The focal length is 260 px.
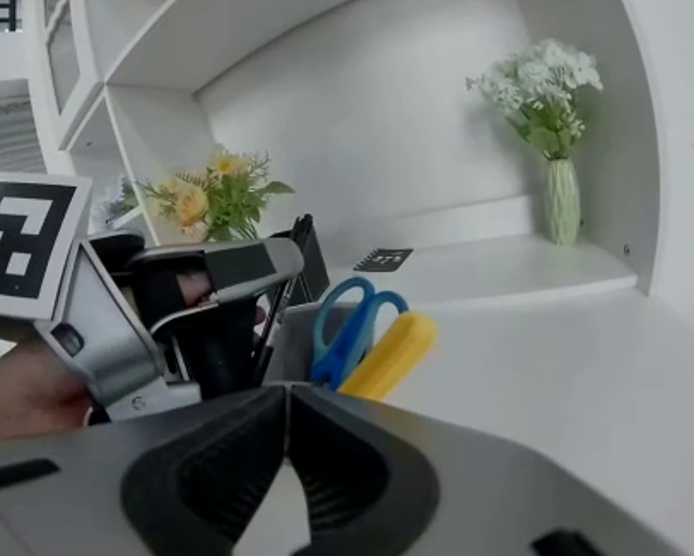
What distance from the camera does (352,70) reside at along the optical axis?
406 mm

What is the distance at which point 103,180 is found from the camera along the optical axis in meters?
0.456

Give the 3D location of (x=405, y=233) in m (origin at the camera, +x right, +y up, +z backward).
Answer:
(0.116, 0.085, -0.505)

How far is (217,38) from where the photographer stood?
0.315 meters

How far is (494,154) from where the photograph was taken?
41.7 cm

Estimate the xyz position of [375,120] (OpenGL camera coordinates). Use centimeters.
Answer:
(6.3, 29.1, -44.1)

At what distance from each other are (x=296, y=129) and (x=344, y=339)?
48.1 cm

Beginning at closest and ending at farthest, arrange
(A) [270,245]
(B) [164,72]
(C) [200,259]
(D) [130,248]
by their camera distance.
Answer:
(D) [130,248]
(C) [200,259]
(A) [270,245]
(B) [164,72]

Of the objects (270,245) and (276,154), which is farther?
(276,154)

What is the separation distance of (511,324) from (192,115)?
2.338 ft

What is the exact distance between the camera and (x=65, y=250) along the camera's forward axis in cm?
5.7

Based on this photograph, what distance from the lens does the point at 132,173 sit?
1.092ft

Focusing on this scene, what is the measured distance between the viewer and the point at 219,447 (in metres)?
0.060

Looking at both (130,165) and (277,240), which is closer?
(277,240)

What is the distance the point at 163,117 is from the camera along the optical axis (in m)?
0.389

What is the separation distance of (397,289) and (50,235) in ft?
1.205

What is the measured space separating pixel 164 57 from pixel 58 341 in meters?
0.531

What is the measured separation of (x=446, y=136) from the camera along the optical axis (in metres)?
0.425

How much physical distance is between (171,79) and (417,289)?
2.055 feet

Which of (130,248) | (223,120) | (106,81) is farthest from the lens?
(223,120)

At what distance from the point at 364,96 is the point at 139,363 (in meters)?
0.524

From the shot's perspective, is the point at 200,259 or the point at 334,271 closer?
the point at 200,259

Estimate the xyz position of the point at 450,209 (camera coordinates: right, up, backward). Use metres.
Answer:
(0.193, 0.122, -0.466)
